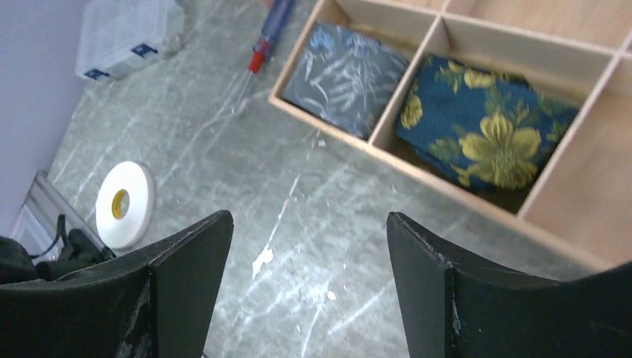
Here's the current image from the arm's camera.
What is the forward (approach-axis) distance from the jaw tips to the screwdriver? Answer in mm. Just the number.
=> 283
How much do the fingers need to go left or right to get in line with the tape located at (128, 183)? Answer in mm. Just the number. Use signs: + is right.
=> -264
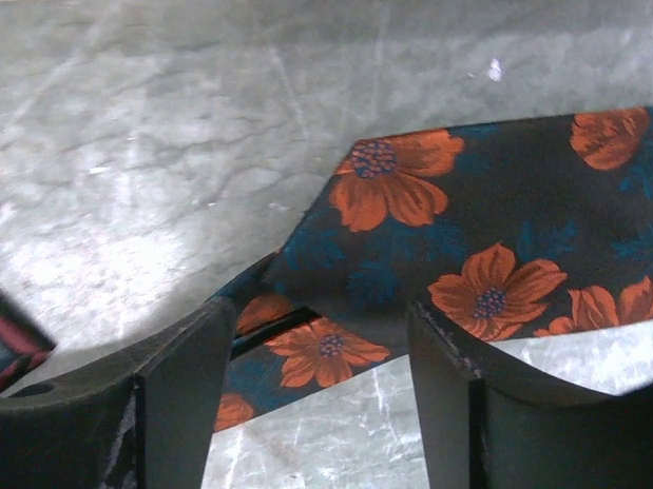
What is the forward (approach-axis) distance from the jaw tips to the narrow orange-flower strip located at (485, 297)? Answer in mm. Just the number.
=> 6
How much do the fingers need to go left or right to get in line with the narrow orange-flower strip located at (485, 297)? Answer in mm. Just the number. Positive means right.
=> 56
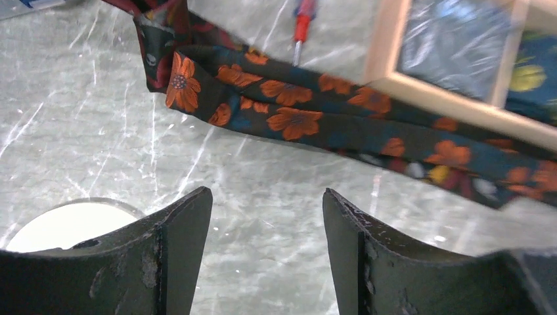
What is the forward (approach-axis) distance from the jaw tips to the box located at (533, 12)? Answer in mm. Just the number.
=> 200
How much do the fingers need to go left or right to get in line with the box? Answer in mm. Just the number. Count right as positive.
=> 248
